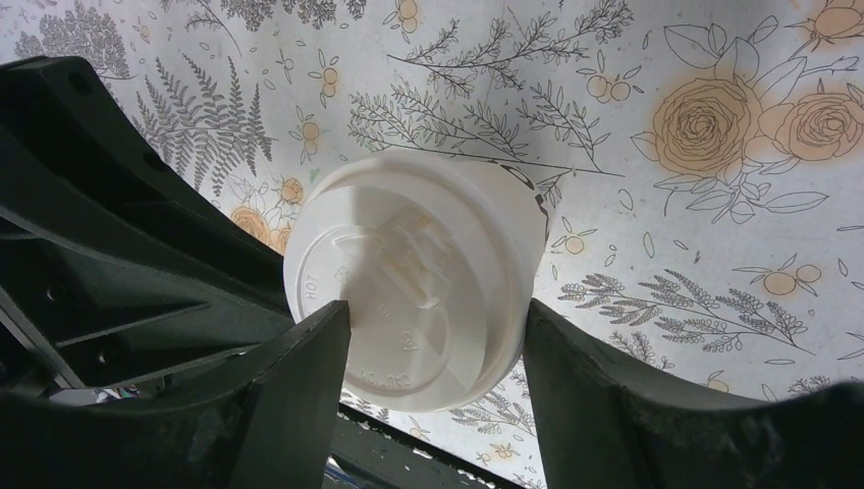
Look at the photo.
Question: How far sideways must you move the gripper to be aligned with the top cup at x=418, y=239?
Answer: Left by 0.4 cm.

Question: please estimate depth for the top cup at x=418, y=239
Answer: 12.6 cm.

